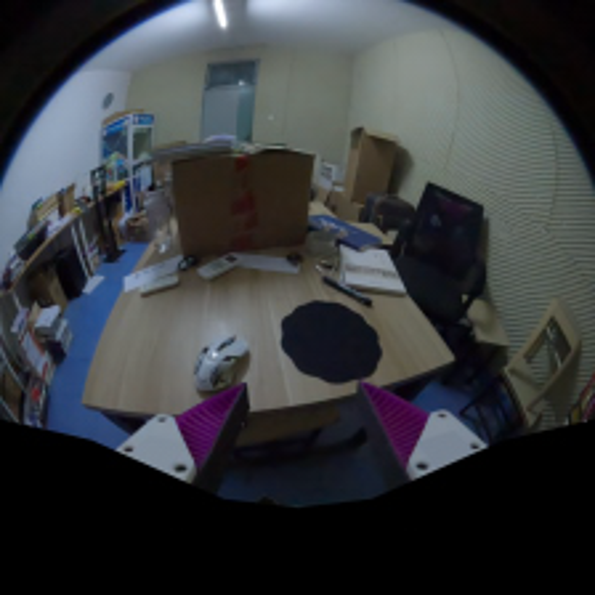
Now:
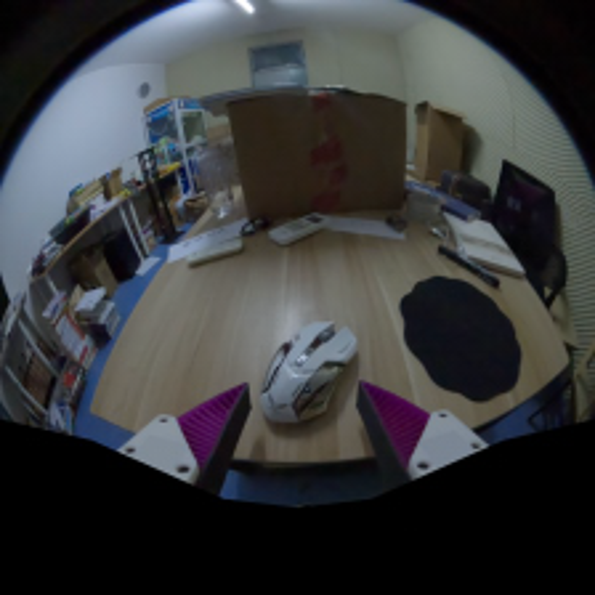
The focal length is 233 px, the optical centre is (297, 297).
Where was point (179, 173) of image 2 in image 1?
[124, 192]
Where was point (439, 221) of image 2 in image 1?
[332, 254]
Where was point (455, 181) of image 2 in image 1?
[378, 204]
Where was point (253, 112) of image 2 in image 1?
[189, 172]
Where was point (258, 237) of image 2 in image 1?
[190, 273]
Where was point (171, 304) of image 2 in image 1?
[131, 324]
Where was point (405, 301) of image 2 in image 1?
[285, 320]
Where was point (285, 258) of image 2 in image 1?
[208, 291]
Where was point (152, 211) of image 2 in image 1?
[98, 228]
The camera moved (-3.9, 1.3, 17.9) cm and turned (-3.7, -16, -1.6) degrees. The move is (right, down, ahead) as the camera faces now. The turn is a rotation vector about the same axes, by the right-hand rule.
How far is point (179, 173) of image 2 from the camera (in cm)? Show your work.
Match in image 1: (124, 192)
Lens distortion: too large to triangulate
Estimated depth ≈ 257.1 cm
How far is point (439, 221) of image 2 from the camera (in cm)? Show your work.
Match in image 1: (332, 254)
Lens distortion: too large to triangulate
Estimated depth ≈ 48.3 cm
